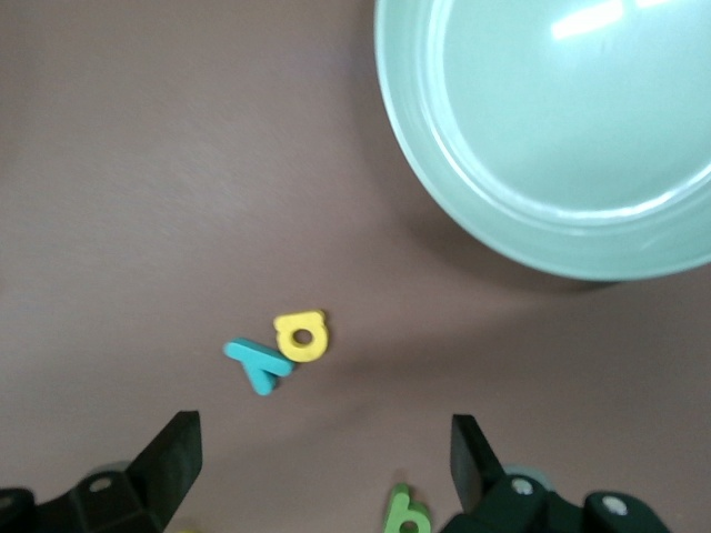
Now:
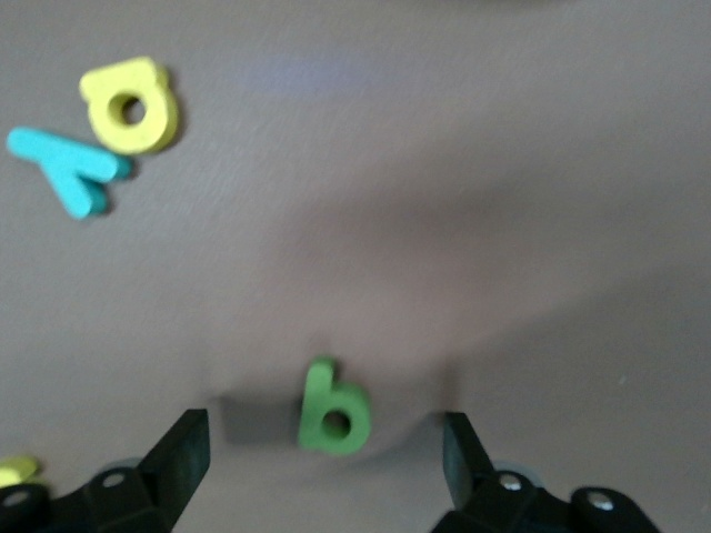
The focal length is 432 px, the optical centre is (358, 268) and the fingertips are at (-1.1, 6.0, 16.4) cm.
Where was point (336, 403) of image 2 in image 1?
[410, 516]
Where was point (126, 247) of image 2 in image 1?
[287, 413]
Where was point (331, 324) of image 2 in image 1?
[409, 466]
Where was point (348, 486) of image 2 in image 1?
out of view
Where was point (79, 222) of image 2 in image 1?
[261, 397]
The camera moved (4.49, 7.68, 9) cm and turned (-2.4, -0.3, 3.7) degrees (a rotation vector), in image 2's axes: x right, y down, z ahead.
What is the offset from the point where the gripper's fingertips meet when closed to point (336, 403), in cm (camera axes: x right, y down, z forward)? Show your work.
Match in image 1: (410, 516)
Lens distortion: small
Corrected for the turn = (410, 516) rotated by (2.4, 0.3, -3.7) degrees = (426, 489)
Disparity in x = 426 - 336 = 90 px
Pixels from centre = 426 - 358 = 68 px
Depth = (focal length * move right - pixels from centre * move ahead) / disparity = (432 * 4.49 - 68 * 9) / 90 = (1939.68 - 612) / 90 = 1327.68 / 90 = 14.8 cm
Right of the camera = (x - centre x) * depth / focal length = (336 - 358) * 14.8 / 432 = -0.8 cm
Down from the camera = (y - centre y) * depth / focal length = (403 - 268) * 14.8 / 432 = 4.6 cm
From the fingertips = (right, down, depth) - fingertips = (-0.8, 4.6, 14.8) - (-1.1, 6.0, 16.4) = (0.3, -1.4, -1.6) cm
Between the fingers? maybe
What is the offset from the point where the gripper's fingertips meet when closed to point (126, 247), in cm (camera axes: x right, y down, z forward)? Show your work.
Match in image 1: (287, 413)
Lens distortion: small
Corrected for the turn = (287, 413) rotated by (2.4, 0.3, -3.7) degrees = (299, 397)
Disparity in x = 299 - 126 = 173 px
Pixels from centre = 299 - 358 = -59 px
Depth = (focal length * move right - pixels from centre * move ahead) / disparity = (432 * 4.49 - (-59) * 9) / 173 = (1939.68 - (-531)) / 173 = 2470.68 / 173 = 14.3 cm
Right of the camera = (x - centre x) * depth / focal length = (126 - 358) * 14.3 / 432 = -7.7 cm
Down from the camera = (y - centre y) * depth / focal length = (247 - 268) * 14.3 / 432 = -0.7 cm
From the fingertips = (right, down, depth) - fingertips = (-7.7, -0.7, 14.3) - (-1.1, 6.0, 16.4) = (-6.6, -6.7, -2.1) cm
Between the fingers? no
